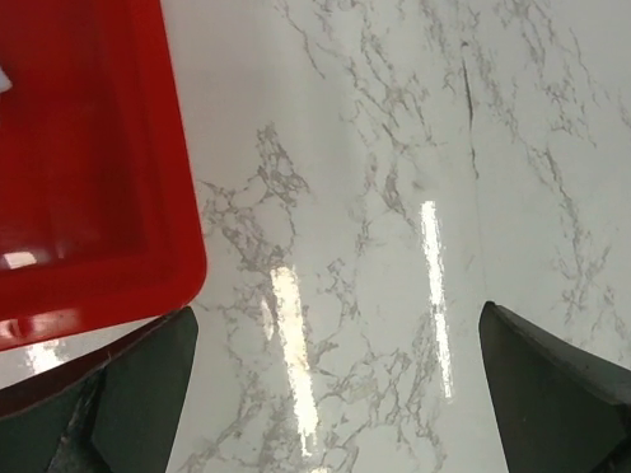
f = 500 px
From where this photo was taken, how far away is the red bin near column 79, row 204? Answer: 269 mm
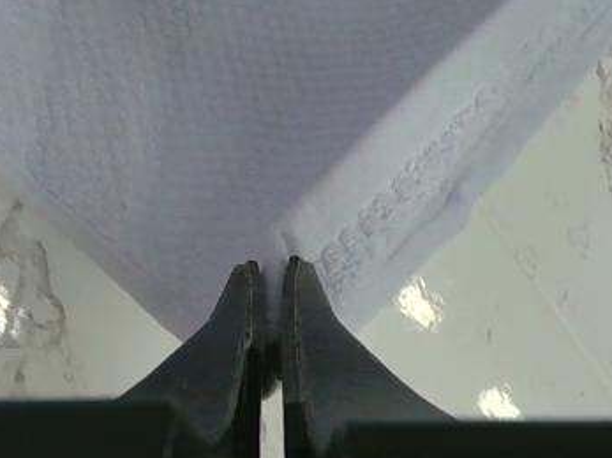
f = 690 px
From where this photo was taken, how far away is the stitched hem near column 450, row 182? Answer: 248 mm
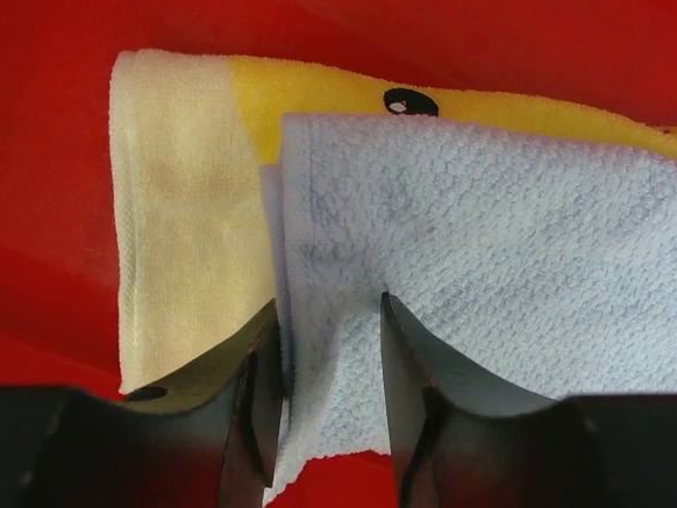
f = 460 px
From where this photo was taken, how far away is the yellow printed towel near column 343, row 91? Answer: 137 mm
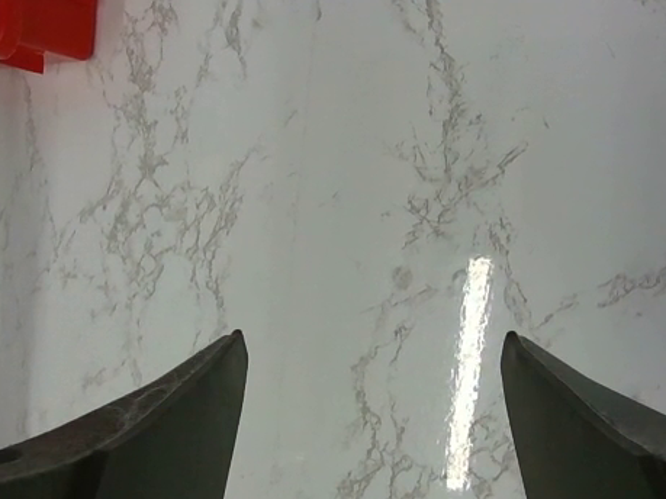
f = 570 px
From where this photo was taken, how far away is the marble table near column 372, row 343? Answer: 329 mm
